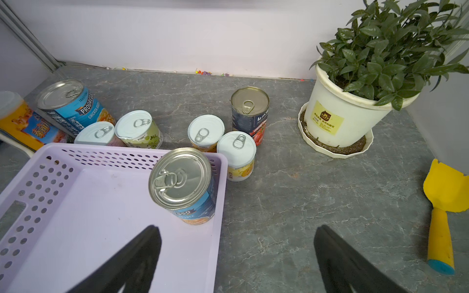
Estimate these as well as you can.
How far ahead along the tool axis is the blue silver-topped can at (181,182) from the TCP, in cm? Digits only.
11
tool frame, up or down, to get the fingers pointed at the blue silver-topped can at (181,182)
down
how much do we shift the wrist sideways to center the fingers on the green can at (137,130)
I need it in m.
left 0.20
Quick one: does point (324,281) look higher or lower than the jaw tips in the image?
Lower
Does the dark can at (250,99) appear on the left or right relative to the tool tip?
right
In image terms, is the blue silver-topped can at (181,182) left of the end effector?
Yes
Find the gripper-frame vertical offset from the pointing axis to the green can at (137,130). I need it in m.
down 0.04
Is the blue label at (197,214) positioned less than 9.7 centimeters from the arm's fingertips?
No
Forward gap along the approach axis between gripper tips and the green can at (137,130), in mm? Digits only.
249
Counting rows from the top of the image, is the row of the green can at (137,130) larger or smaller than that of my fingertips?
Smaller
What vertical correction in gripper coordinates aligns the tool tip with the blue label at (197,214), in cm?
down 11
